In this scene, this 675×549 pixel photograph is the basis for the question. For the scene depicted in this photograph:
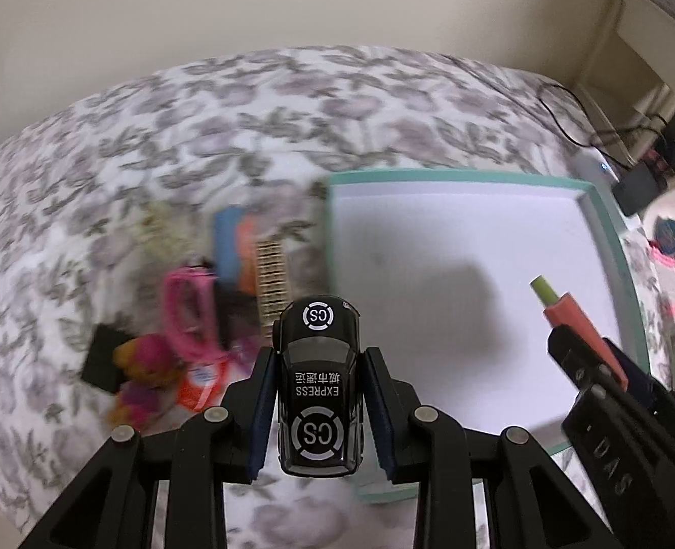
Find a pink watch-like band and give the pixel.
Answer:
(189, 309)

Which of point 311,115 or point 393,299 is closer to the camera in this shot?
point 393,299

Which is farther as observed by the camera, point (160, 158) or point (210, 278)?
point (160, 158)

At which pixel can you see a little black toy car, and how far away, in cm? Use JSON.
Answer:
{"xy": [321, 385], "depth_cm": 9.8}

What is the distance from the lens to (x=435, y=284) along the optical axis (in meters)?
0.23

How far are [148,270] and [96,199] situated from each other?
0.13m

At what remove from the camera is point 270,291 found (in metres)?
0.21

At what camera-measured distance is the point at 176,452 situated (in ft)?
0.19

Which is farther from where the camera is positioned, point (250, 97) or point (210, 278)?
point (250, 97)

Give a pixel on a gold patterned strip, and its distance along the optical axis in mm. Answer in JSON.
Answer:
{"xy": [274, 284], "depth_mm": 215}

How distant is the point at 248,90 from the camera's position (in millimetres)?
321

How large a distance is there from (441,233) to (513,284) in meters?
0.07

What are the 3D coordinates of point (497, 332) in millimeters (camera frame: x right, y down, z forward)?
(124, 44, 215)

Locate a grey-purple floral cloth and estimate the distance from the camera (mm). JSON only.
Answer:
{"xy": [227, 121], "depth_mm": 299}

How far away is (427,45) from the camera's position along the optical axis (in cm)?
36.5

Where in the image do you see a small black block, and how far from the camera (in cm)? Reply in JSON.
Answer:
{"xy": [103, 366], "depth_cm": 17.5}

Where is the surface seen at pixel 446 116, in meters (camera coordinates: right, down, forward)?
(0.125, -0.177, 0.304)

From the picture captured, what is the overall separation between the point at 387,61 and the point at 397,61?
1.4 cm

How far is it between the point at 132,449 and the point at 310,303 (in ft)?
0.27

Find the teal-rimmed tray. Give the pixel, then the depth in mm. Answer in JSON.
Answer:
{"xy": [450, 178], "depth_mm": 243}

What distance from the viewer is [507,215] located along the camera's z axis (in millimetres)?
254

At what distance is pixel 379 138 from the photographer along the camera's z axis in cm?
28.6

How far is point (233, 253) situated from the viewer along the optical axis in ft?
0.66
